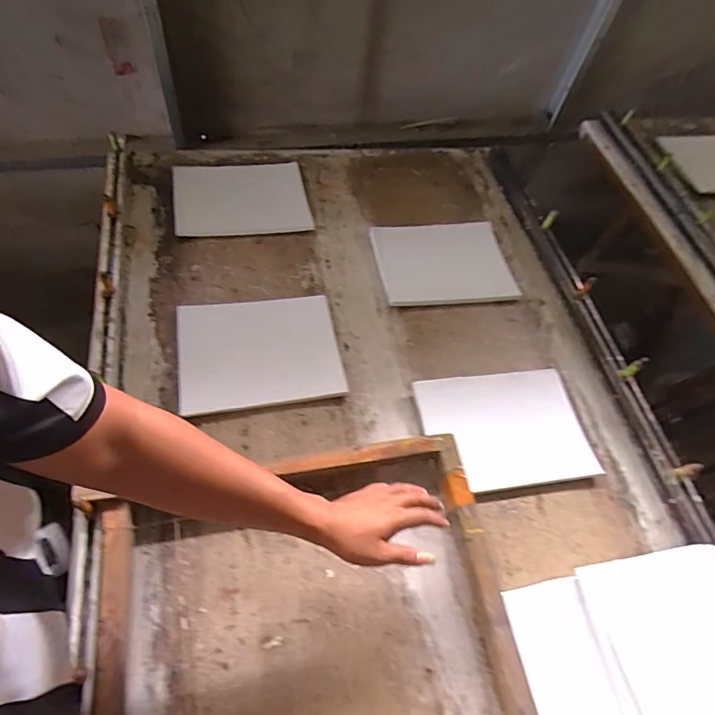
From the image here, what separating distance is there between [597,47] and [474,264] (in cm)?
86.6

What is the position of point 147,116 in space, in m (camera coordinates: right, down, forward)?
(-0.524, -0.598, 1.161)

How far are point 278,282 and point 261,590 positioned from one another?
52.6 centimetres

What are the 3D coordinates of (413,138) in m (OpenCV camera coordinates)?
(0.160, -0.634, 1.369)

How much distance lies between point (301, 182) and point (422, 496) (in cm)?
69.2

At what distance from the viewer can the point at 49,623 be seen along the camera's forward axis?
431 millimetres

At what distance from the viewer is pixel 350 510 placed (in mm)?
530

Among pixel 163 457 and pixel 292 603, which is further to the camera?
pixel 292 603

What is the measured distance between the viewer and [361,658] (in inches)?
23.01

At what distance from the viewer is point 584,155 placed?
152.7 cm

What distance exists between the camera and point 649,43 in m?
1.334

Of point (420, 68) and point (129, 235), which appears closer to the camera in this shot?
point (129, 235)

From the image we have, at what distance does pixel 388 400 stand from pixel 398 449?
0.114 meters

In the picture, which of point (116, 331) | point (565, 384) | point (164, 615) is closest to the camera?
point (164, 615)

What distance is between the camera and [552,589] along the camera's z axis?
0.655 m

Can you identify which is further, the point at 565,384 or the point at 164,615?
the point at 565,384

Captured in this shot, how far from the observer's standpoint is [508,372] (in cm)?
81.6

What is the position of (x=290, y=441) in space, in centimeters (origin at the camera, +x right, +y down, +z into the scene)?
(-10.7, 13.3, 72.0)

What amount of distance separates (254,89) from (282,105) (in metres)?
0.079

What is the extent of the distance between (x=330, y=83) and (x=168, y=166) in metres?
0.633

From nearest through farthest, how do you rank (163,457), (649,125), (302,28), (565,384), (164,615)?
1. (163,457)
2. (164,615)
3. (565,384)
4. (302,28)
5. (649,125)

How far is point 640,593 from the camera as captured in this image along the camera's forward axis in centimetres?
65.6

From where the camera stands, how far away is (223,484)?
46.4 centimetres
